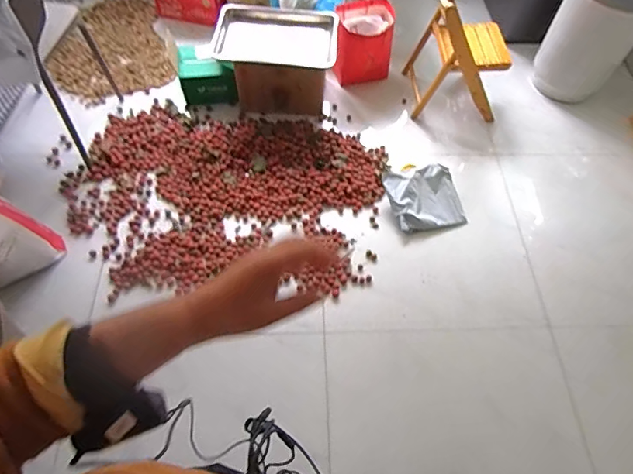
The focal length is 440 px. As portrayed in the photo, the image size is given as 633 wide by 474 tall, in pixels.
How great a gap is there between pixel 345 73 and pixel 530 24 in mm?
997

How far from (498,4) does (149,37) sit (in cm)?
170.4

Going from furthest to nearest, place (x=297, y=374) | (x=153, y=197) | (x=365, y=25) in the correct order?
(x=365, y=25), (x=153, y=197), (x=297, y=374)

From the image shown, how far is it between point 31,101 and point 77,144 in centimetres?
33.7

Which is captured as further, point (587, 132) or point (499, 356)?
point (587, 132)

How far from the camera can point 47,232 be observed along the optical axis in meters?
1.553

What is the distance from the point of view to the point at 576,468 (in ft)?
4.289

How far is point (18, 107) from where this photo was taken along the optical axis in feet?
6.212

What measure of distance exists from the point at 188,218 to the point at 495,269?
1162 millimetres

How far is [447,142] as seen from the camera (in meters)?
1.986

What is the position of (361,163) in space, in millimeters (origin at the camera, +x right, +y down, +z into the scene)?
(182, -299, 1798)

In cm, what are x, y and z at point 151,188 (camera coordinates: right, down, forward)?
(-64.2, -18.9, 173.7)

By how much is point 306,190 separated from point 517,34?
1.410 m

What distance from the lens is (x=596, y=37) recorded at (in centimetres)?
175.8

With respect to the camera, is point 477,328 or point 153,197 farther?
point 153,197

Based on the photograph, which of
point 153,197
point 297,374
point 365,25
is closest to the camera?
point 297,374

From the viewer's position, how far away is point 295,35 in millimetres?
1795

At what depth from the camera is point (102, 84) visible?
78.39 inches

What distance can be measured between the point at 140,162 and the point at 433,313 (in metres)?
1.278

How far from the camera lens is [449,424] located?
1.489m

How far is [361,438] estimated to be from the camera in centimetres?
142.1

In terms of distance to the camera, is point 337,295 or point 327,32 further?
point 327,32

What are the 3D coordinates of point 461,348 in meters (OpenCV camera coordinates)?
(0.510, 0.389, 1.539)
